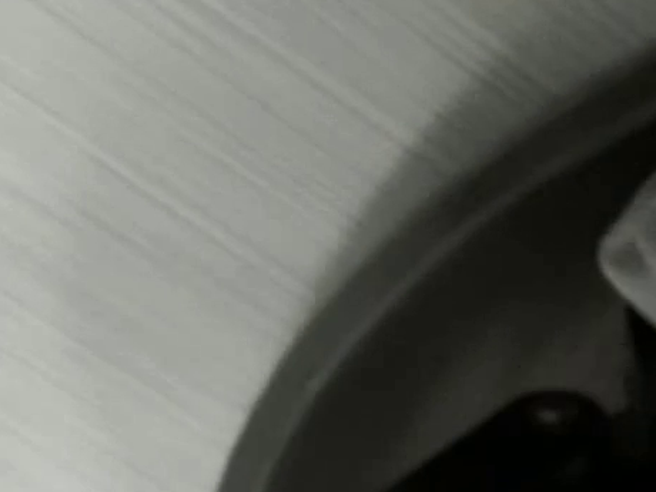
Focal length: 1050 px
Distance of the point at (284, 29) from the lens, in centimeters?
Around 16.7 cm.
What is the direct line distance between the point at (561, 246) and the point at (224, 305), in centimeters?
Around 7.1 cm.
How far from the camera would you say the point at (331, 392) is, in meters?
Around 0.198 m.
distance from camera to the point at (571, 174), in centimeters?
Around 15.4 cm.
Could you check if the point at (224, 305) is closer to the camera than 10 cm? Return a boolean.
False
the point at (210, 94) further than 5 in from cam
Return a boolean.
True
